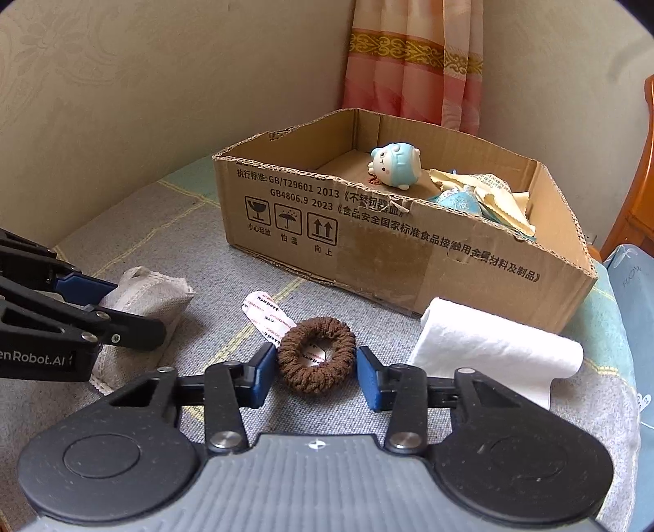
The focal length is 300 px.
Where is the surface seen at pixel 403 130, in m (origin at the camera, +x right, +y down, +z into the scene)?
(0.105, -0.186, 0.332)

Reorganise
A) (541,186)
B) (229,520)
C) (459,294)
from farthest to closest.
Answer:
(541,186) → (459,294) → (229,520)

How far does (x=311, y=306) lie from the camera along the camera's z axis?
0.630ft

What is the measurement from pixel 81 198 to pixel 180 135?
0.523ft

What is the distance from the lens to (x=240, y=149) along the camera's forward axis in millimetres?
202

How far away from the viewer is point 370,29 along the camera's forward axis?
0.510m

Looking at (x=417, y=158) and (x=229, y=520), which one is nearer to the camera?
(x=229, y=520)

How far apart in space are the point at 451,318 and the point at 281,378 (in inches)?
3.57

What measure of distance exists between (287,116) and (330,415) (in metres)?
0.548

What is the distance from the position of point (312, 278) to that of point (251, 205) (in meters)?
0.065

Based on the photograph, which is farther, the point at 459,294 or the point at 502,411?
the point at 459,294

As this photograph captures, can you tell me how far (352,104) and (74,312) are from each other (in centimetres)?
71.5

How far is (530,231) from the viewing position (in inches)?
9.48

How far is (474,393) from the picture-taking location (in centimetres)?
7.4

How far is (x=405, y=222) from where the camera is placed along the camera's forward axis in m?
0.150

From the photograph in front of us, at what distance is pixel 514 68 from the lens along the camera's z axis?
0.633 meters

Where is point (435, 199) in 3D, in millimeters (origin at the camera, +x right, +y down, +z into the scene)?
(108, -75, 260)

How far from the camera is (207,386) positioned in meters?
0.081

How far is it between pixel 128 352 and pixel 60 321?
2.25 inches

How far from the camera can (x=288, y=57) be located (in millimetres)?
445

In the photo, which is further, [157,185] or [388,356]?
[157,185]

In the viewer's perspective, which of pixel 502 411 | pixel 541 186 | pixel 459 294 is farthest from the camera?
pixel 541 186

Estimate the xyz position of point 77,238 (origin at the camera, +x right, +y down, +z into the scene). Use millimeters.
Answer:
(-254, -45, 244)
